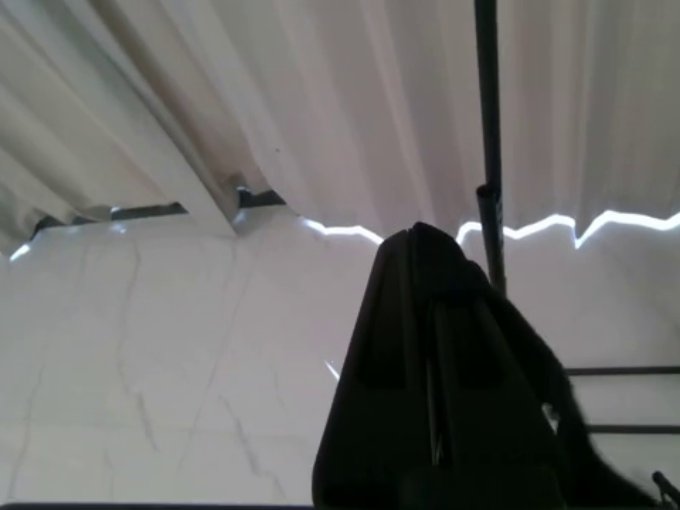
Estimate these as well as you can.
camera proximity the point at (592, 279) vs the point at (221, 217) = point at (592, 279)
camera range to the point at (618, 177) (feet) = 4.1
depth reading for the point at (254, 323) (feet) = 4.9
